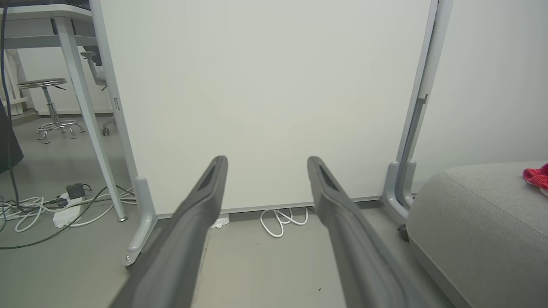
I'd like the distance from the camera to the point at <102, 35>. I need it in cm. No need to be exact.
55 centimeters
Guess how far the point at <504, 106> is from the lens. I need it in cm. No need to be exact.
79 centimeters
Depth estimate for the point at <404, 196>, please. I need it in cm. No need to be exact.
88 centimeters
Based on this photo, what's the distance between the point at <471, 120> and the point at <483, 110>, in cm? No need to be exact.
6 centimeters
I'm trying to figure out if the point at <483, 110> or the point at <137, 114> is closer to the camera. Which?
The point at <137, 114>
